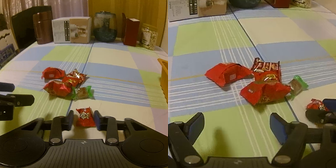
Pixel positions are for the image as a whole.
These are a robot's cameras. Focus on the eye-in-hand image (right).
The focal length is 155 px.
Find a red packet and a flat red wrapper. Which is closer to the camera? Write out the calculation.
Red packet: at (228, 75), depth ≈ 24.4 cm
Flat red wrapper: at (266, 67), depth ≈ 27.1 cm
Comparison: 24.4 < 27.1
Closer to the camera: red packet
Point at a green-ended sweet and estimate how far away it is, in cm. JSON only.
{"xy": [297, 86], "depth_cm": 23.6}
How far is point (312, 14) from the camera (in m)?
0.514
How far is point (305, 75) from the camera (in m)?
0.275
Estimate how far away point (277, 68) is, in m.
0.270
